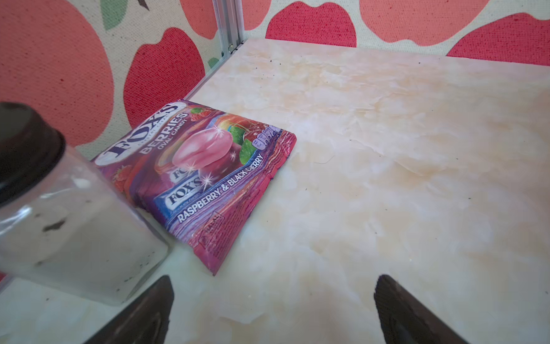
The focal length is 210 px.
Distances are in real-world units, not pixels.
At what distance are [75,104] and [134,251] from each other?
7.30 inches

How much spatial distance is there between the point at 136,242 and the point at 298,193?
0.382 ft

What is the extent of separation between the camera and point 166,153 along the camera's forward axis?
163mm

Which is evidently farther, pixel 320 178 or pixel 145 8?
pixel 145 8

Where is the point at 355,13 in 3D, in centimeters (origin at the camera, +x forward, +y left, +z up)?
(36.1, -14.2, 26.3)

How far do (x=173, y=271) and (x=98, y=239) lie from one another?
0.058 meters

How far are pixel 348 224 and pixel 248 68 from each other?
264mm

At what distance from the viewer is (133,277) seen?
0.412 ft

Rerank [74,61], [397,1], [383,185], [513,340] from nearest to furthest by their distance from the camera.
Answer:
[513,340]
[383,185]
[74,61]
[397,1]

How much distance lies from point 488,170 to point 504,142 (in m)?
0.050

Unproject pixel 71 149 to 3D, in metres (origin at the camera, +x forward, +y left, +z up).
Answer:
(0.085, 0.084, 0.009)

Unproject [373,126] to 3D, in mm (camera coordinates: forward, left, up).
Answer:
(228, -109, 48)

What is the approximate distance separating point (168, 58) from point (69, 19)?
0.125m

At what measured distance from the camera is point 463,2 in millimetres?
312

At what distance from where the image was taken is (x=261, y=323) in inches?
4.88

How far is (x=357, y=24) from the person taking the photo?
371 mm

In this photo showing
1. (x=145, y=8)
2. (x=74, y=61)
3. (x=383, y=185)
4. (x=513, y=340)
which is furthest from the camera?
(x=145, y=8)

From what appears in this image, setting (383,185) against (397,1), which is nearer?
(383,185)

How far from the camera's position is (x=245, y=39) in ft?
1.426

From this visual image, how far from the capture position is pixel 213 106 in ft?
0.851

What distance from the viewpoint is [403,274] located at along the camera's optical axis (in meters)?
0.136

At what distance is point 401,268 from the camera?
0.455 feet

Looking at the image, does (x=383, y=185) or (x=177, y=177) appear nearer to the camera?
(x=177, y=177)
